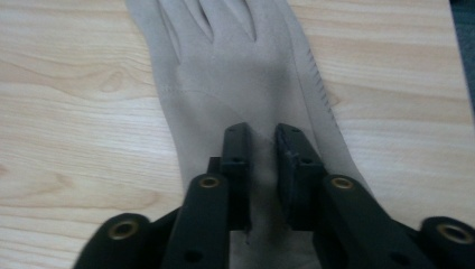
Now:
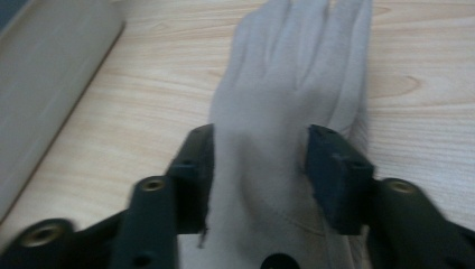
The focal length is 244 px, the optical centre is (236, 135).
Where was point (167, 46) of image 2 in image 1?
out of view
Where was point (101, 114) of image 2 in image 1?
out of view
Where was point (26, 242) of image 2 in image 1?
on the gripper
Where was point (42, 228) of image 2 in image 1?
on the gripper
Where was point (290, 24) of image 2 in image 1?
out of view
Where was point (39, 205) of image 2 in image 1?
out of view
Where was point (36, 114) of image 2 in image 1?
out of view
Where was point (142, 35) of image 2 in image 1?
out of view
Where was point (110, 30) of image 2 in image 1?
out of view
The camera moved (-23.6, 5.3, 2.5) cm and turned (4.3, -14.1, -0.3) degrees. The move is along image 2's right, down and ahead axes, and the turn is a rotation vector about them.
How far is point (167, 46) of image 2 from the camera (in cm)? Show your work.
In image 1: out of view, so can't triangulate
Depth: about 22.4 cm
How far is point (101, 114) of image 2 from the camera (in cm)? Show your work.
In image 1: out of view, so can't triangulate
Depth: about 20.7 cm
